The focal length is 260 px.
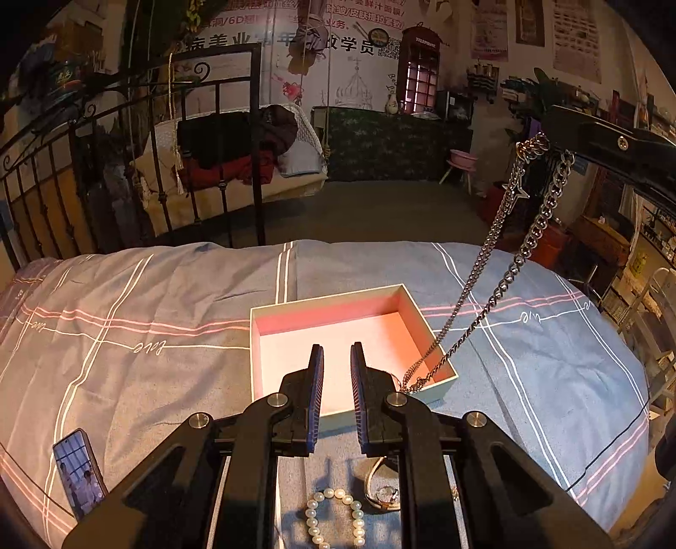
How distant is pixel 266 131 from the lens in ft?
4.462

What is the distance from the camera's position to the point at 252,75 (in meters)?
0.588

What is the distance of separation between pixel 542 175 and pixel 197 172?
2.811 m

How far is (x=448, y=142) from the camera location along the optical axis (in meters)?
2.495

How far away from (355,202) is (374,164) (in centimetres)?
69.4

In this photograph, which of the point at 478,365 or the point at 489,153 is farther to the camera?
the point at 489,153

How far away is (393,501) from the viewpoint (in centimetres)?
17.1

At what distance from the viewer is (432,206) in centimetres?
210.5

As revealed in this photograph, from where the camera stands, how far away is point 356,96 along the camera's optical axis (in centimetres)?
225.2

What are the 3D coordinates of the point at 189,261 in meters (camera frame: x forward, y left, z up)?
(0.444, 0.287, 0.045)

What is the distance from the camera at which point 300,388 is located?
90mm

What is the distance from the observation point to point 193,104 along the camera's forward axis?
1.688m

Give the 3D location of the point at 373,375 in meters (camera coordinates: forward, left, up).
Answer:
(0.095, -0.014, -0.035)

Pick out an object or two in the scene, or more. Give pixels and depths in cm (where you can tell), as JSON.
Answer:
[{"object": "checked bedspread", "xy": [127, 330], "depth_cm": 30.5}, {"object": "wristwatch", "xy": [382, 492], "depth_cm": 18.0}, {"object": "chain", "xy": [519, 259]}, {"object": "black iron bedstead", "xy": [256, 141], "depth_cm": 75.2}, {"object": "phone", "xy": [78, 473]}, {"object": "open box", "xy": [338, 304], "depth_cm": 33.2}]

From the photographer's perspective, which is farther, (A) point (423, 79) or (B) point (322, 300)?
(A) point (423, 79)

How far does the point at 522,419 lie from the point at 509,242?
1930 millimetres

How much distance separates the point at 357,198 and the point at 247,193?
3.483 ft

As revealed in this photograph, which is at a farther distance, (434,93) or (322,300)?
(434,93)
